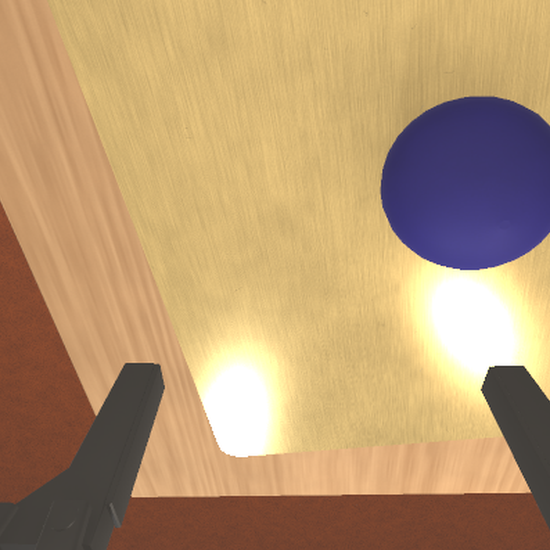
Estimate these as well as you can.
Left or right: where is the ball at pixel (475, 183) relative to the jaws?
Right
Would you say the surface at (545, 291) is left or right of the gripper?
Right
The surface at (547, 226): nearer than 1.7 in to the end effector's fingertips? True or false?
False
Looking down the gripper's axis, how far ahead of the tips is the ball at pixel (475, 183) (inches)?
1.8 in
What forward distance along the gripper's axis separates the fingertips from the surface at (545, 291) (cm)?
10.5 cm
